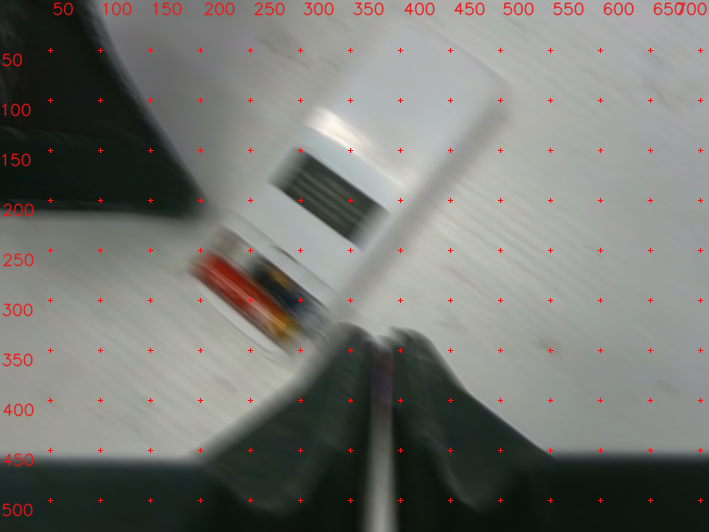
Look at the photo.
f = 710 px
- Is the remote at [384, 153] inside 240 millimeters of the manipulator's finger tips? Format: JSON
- {"value": true}
